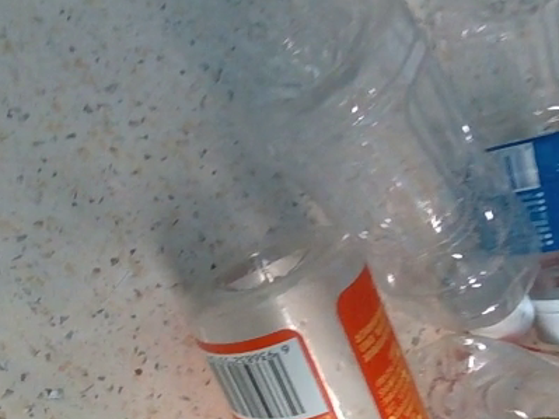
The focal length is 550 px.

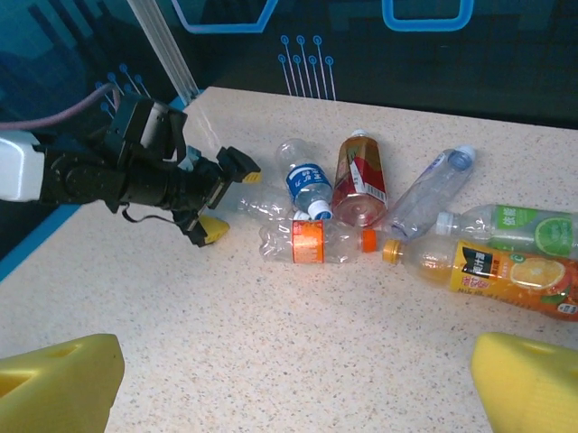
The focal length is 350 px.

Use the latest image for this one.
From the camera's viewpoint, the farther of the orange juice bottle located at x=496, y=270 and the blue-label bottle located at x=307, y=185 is the blue-label bottle.
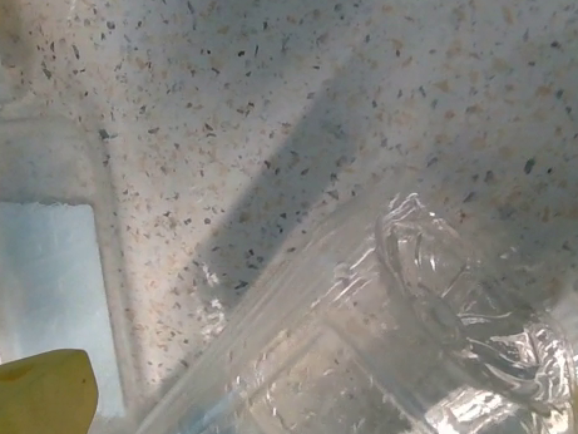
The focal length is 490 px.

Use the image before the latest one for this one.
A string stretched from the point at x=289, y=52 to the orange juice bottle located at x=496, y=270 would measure 0.56 m.
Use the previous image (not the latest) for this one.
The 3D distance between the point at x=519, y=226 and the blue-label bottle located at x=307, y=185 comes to 0.27 m.
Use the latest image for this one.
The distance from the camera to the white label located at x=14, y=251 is 0.21 m.
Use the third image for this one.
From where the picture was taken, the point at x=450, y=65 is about 0.11 m away.
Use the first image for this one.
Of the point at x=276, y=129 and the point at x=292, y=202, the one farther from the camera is the point at x=292, y=202.
